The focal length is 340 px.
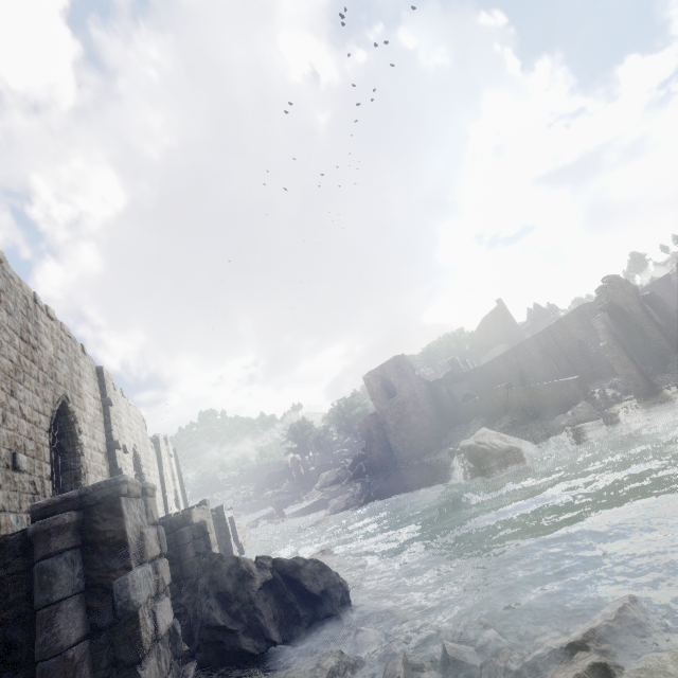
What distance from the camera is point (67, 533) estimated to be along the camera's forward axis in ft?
14.4

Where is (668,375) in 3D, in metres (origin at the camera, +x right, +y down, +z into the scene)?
(21.10, 2.34, 21.67)

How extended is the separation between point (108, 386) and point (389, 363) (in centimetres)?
3113

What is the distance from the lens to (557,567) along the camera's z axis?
966 centimetres

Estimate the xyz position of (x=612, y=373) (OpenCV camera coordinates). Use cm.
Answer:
(2572, 323, 3184)

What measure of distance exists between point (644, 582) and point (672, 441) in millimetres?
12071

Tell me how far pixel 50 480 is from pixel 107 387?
626cm

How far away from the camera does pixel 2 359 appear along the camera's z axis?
7.54 metres

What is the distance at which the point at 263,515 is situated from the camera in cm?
4456

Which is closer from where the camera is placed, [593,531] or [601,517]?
[593,531]

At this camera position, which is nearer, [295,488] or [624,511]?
[624,511]

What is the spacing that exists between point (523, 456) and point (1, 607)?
22926 mm

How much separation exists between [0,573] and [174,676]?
2.95 meters

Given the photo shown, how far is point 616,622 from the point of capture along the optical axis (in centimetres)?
512

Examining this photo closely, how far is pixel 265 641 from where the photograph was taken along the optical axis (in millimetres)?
7504

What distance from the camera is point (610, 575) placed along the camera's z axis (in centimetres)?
834

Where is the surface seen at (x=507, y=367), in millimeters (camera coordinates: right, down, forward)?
(20623, 3426, 41375)

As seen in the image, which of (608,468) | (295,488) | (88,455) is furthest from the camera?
(295,488)

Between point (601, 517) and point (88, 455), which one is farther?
point (601, 517)

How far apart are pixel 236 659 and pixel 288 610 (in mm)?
1380

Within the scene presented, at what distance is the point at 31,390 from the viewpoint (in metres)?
8.53

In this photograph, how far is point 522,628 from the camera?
6.63 metres

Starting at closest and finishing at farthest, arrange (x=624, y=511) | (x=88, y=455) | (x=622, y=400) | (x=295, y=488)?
(x=88, y=455)
(x=624, y=511)
(x=622, y=400)
(x=295, y=488)
